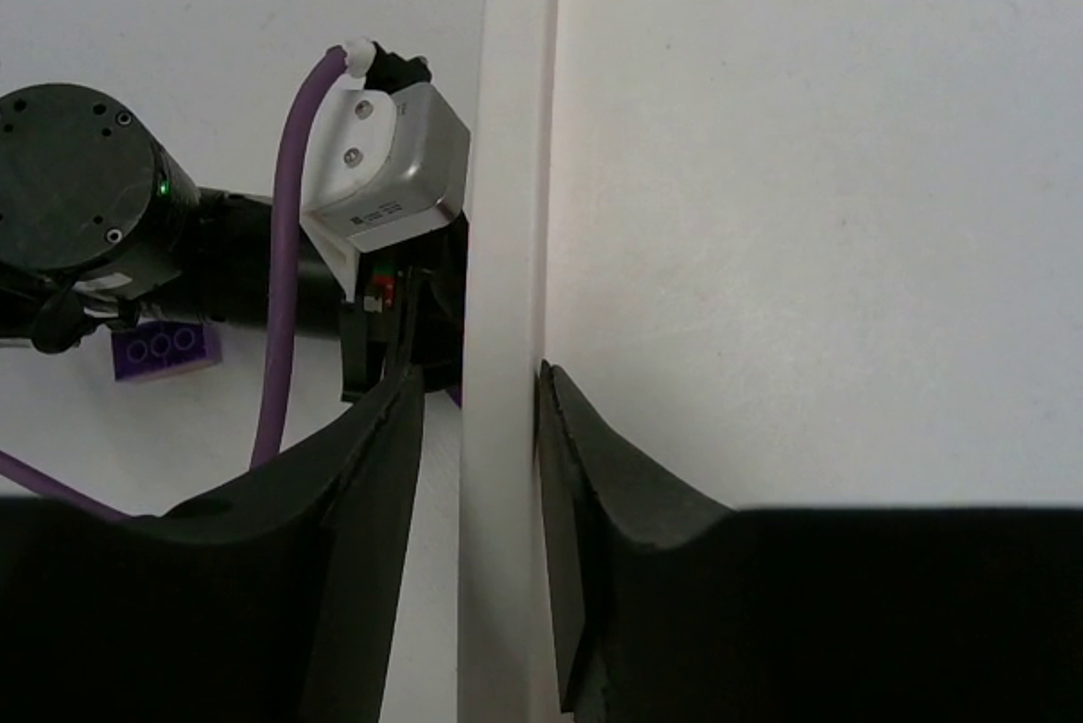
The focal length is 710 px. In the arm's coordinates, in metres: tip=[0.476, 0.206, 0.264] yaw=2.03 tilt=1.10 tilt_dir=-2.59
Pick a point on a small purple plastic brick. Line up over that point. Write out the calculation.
Small purple plastic brick: pixel (153, 350)
Going straight down, the gripper lands at: (577, 423)
Offset right in the picture ≈ -0.250 m
Offset up in the picture ≈ 0.041 m
Picture right, in the arm's axes = (cos(yaw), sin(yaw)) = (cos(2.03), sin(2.03)) = (-0.443, 0.896)
Picture up, in the arm's axes = (-sin(yaw), cos(yaw)) = (-0.896, -0.443)
Move = offset right * picture right + offset up * picture up = -0.250 * (-0.443, 0.896) + 0.041 * (-0.896, -0.443) = (0.074, -0.242) m
Target = tip + move = (0.476, 0.206) + (0.074, -0.242) = (0.550, -0.036) m
Distance to move = sqrt(0.074^2 + (-0.242)^2) = 0.253 m
Lined up before moving (within 0.02 m)? 0.253 >= 0.02, so no
